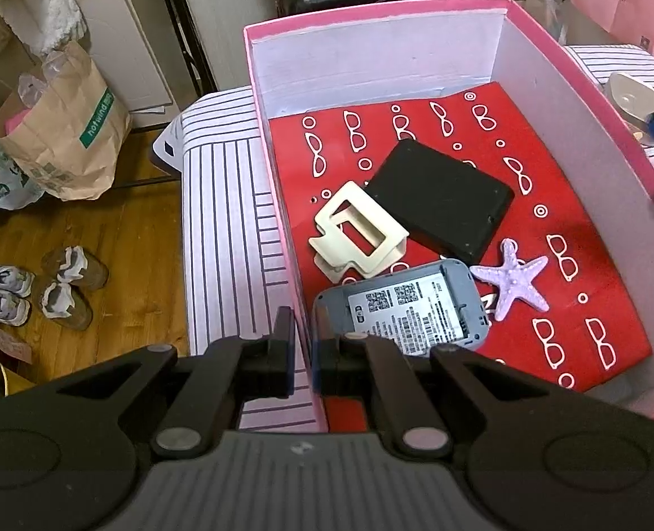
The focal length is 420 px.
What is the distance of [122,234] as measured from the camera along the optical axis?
1.12 metres

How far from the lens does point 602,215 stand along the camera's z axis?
9.15 inches

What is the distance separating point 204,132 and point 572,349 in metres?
0.33

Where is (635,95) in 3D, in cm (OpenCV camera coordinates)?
(31.8, -15.9, 31.5)

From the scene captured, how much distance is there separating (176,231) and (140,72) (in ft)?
1.67

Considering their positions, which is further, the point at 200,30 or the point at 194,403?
the point at 200,30

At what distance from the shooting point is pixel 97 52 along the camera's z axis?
0.98 m

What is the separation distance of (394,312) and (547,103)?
186mm

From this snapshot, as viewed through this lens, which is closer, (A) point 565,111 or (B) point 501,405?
(B) point 501,405

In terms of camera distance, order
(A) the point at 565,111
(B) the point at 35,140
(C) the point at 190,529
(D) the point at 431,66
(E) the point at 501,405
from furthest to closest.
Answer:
(B) the point at 35,140 > (D) the point at 431,66 > (A) the point at 565,111 > (E) the point at 501,405 > (C) the point at 190,529

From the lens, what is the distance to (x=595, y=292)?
22.9 cm

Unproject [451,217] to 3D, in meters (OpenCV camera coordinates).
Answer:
(0.079, -0.029, 0.256)

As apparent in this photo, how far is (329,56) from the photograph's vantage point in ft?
0.90

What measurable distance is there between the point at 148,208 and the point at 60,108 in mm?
426

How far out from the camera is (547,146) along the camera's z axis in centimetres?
27.6

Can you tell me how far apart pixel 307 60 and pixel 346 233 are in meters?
0.13

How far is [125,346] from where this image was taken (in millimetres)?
966

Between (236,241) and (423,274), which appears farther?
(236,241)

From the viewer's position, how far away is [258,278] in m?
0.28

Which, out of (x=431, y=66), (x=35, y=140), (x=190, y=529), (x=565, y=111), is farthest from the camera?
(x=35, y=140)

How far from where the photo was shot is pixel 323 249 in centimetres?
25.1

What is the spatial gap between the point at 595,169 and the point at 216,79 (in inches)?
42.01

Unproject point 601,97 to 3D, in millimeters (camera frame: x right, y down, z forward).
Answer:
(170, -96, 201)
